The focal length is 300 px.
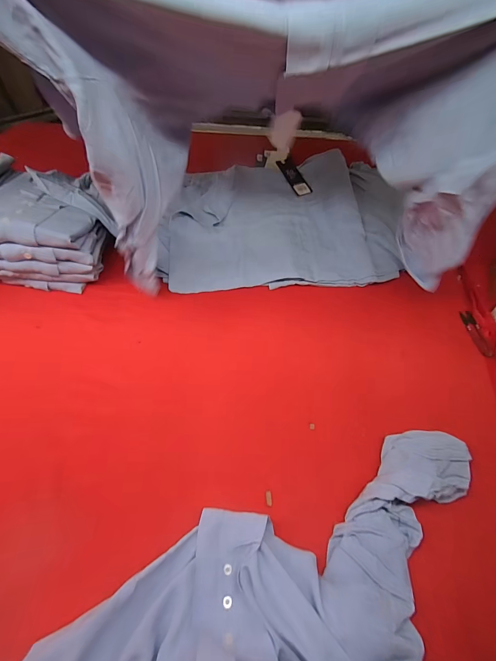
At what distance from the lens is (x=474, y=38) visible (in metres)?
0.31

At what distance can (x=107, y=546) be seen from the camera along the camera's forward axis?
420 millimetres

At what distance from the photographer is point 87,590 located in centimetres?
39.0

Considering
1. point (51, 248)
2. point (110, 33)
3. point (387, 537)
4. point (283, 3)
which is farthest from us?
point (51, 248)

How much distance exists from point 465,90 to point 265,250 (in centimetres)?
38.1

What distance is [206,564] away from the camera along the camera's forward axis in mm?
359

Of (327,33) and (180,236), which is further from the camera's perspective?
(180,236)

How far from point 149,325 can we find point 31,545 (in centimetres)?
35.0

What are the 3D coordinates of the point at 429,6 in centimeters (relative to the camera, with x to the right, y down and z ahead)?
(15.4, -27.5, 25.0)

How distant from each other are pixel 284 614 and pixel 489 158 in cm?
54.9

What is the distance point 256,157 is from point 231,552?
89.5 cm

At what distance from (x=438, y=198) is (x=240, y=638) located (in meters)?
0.57

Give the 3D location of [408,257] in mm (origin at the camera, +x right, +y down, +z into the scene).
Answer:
(278, -126, 511)

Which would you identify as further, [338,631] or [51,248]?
[51,248]

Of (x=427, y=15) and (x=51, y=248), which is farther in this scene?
(x=51, y=248)

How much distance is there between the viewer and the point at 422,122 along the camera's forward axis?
379 mm

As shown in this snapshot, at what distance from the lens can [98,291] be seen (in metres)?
0.58

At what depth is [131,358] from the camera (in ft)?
1.73

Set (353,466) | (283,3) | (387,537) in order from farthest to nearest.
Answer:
(353,466)
(387,537)
(283,3)

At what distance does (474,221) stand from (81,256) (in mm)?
611

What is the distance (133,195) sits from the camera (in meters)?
0.39

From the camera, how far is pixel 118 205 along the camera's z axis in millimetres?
404

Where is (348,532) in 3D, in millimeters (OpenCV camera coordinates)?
(129, 260, 379)
